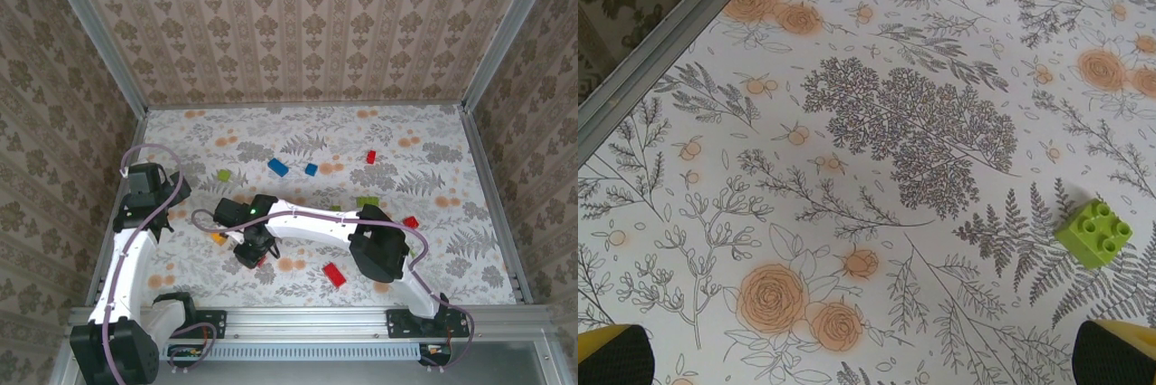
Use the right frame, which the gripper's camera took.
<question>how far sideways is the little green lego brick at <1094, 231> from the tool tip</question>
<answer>Right by 146mm</answer>
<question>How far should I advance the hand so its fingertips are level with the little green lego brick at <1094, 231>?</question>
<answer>157mm</answer>
